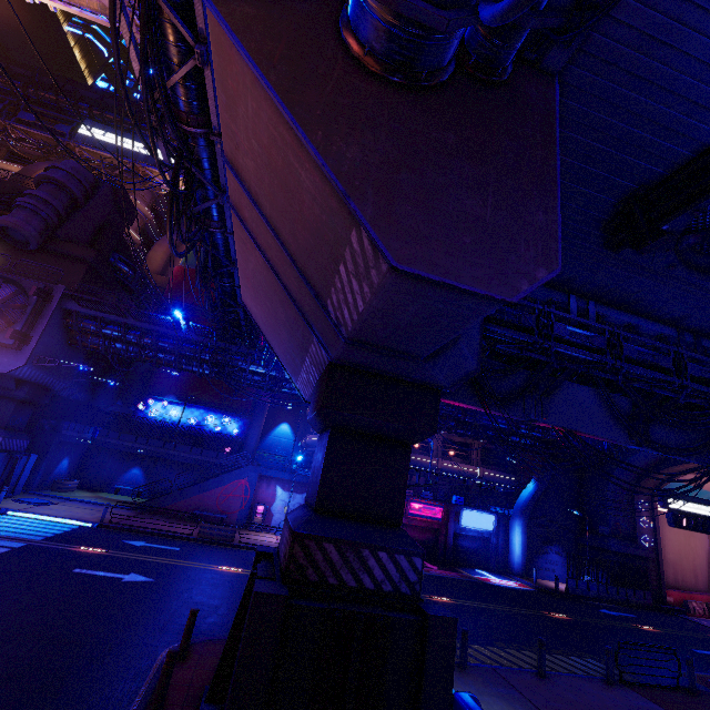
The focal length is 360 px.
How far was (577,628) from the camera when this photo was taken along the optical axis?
18.8m

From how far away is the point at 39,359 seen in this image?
2258 centimetres

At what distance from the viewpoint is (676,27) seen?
5855 mm

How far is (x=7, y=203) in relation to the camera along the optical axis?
27.2 m

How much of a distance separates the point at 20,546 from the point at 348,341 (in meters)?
18.3

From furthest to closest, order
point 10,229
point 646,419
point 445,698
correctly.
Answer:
point 10,229 → point 646,419 → point 445,698

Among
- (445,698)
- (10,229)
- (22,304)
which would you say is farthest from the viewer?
(10,229)

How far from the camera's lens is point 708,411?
50.1ft

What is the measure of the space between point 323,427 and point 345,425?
36.6 inches

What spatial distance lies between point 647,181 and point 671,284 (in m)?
5.04

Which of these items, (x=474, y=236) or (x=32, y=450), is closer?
(x=474, y=236)

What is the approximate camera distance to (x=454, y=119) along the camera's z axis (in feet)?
17.9

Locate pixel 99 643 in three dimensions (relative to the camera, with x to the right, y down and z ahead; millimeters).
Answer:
(-6578, 7435, 9133)

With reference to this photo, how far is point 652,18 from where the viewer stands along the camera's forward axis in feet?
19.1

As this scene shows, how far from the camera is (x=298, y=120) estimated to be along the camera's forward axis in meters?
4.70

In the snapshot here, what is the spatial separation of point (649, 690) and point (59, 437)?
36.5m

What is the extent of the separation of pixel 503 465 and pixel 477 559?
41.6 ft

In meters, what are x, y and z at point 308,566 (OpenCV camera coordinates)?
(-0.93, 4.29, 7.20)

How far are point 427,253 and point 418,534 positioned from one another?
32.6m

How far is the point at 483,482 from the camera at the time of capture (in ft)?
33.2

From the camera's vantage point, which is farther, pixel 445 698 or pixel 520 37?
pixel 445 698

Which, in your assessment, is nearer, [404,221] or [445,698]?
[404,221]

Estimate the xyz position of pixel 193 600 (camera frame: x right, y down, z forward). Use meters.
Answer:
(-5.88, 8.95, 12.93)
